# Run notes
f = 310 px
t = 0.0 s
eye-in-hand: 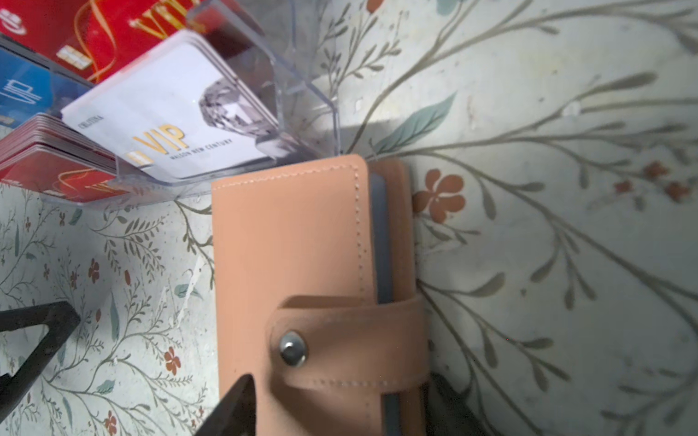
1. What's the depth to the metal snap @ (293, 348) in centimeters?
8.5 cm
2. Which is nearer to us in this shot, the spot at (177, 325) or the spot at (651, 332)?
The spot at (651, 332)
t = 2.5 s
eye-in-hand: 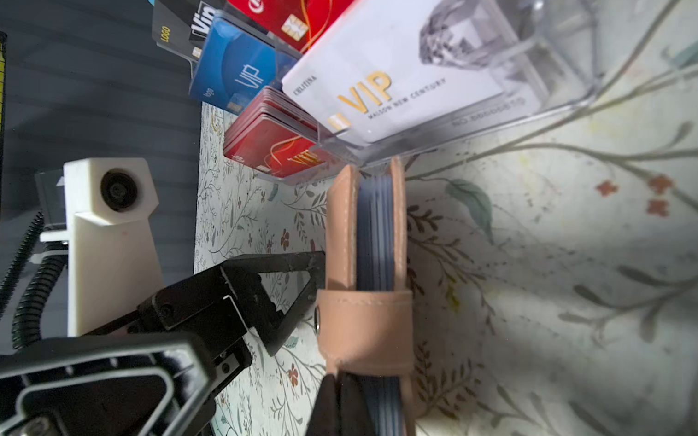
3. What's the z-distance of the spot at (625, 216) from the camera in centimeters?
7.9 cm
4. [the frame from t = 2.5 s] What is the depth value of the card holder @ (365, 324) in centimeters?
9.0 cm
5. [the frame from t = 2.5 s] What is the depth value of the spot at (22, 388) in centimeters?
10.0 cm
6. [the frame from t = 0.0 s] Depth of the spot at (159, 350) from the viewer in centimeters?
17.3 cm
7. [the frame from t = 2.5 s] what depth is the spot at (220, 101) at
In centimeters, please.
20.3 cm
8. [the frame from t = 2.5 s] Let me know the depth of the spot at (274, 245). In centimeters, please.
27.2 cm
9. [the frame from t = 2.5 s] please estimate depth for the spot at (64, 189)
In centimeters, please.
14.7 cm
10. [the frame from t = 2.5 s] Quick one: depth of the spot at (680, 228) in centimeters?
7.1 cm
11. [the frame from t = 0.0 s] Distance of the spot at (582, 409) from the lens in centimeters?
7.9 cm
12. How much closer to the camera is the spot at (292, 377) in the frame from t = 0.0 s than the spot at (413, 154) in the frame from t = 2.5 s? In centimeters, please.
5.4 cm
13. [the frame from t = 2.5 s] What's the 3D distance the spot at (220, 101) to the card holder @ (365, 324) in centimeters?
17.6 cm
